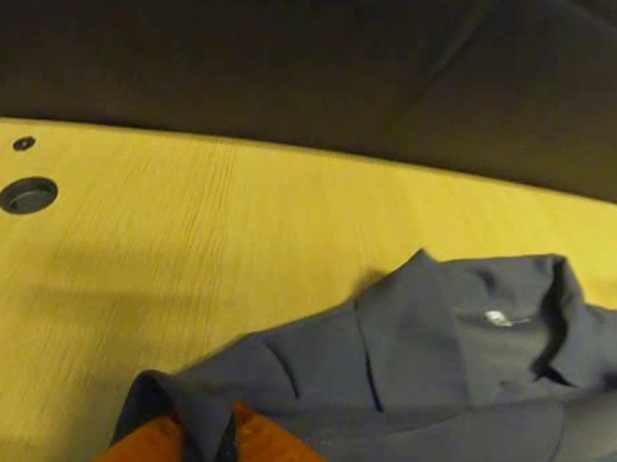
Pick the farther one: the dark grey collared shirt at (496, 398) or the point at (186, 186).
The point at (186, 186)

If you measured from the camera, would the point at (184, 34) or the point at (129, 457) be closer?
The point at (129, 457)

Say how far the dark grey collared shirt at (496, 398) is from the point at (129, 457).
Approximately 9.0 inches

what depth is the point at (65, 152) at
Approximately 14.0 inches

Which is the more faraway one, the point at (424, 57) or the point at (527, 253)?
The point at (527, 253)

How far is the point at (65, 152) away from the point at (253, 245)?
Approximately 8.6 inches

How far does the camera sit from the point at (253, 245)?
Approximately 12.4 inches

